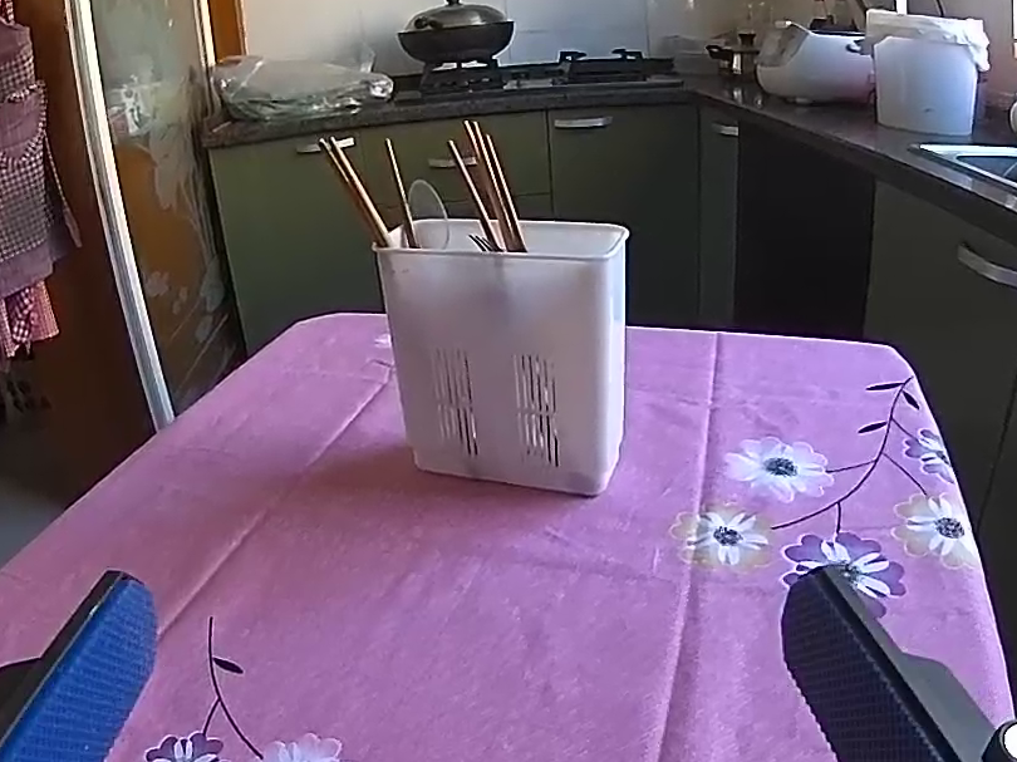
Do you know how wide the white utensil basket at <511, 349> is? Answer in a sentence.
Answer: For the white utensil basket at <511, 349>, the width is 5.5 inches.
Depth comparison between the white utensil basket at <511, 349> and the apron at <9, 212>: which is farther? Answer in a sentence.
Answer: Of the white utensil basket at <511, 349> and the apron at <9, 212>, the one sitting further away is the apron.
